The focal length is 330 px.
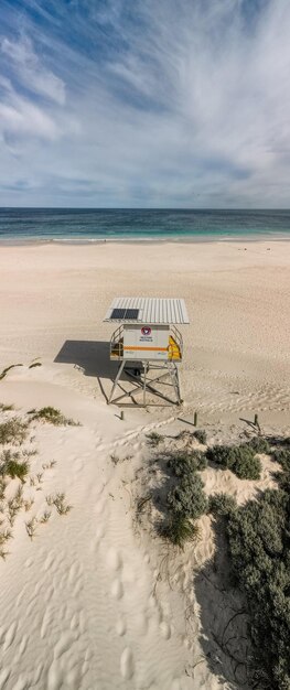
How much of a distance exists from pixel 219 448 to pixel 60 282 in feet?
103

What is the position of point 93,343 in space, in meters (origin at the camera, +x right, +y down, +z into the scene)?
(-3.70, -0.12, 23.67)

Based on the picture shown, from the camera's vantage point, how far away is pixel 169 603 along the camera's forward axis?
7.71 m

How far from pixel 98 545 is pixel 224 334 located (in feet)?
61.1

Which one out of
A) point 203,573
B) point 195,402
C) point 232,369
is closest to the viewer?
point 203,573

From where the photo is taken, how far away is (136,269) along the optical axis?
43875 mm

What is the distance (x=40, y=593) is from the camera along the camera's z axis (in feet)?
25.3

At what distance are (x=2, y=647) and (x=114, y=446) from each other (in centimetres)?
626

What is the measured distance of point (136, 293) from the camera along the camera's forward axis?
1307 inches

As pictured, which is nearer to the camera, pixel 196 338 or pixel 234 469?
pixel 234 469

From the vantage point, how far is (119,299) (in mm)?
17656

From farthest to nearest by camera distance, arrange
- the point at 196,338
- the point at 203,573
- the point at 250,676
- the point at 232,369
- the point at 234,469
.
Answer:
the point at 196,338 → the point at 232,369 → the point at 234,469 → the point at 203,573 → the point at 250,676

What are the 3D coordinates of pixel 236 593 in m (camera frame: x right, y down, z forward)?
(2.07, 5.63, 7.51)

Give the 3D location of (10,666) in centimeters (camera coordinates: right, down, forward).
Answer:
(-268, 640, 661)

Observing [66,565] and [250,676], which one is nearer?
[250,676]

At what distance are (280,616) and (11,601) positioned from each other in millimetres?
5881

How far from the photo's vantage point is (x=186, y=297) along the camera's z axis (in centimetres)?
3259

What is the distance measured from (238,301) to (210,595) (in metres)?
27.2

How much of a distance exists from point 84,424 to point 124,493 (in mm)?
4377

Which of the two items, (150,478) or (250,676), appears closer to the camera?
(250,676)

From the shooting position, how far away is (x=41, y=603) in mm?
7539

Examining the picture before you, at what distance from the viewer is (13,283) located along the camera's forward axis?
123 feet

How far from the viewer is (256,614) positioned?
6.91 metres
